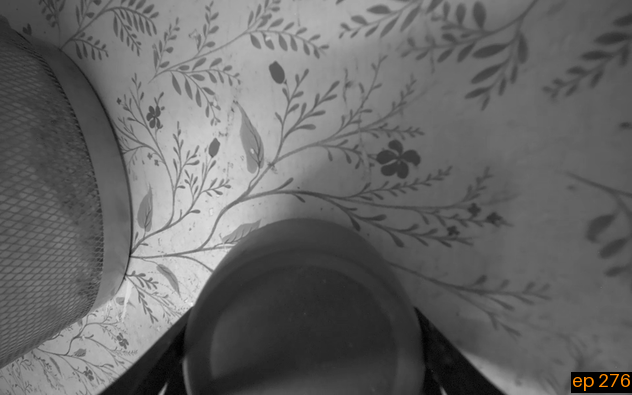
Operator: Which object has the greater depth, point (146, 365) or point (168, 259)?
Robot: point (168, 259)
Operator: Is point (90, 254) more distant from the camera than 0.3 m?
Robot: no
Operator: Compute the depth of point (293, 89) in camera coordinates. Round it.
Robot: around 0.10 m
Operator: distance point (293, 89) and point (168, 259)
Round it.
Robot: around 0.13 m
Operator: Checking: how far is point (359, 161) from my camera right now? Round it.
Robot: around 0.09 m
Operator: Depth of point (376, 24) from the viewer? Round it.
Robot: around 0.08 m
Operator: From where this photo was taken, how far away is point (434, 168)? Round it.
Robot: around 0.08 m
